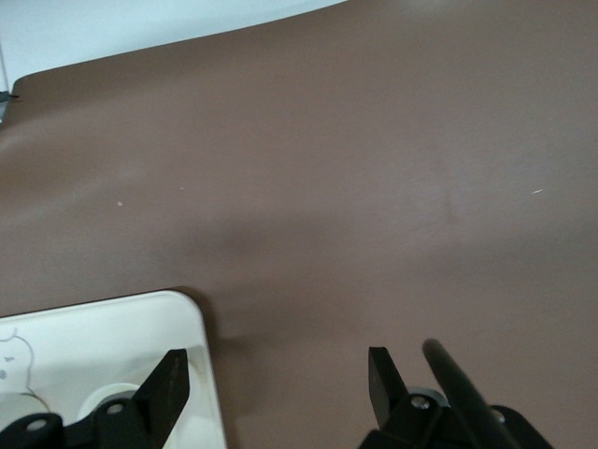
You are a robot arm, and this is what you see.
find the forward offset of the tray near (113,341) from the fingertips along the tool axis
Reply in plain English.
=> The along-axis distance from the fingertips to the tray near (113,341) works out to 18.1 centimeters.
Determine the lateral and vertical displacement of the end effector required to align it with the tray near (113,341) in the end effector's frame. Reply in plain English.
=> The sideways and vertical offset from the gripper's axis to the tray near (113,341) is 17.1 centimeters to the left and 7.5 centimeters down.
